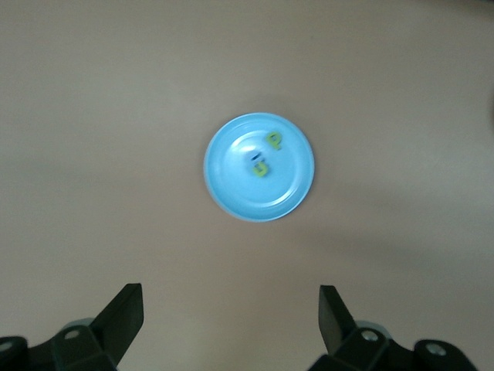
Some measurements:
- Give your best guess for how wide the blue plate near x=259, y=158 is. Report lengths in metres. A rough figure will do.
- Width-wise, the blue plate near x=259, y=158 comes in at 0.20 m.
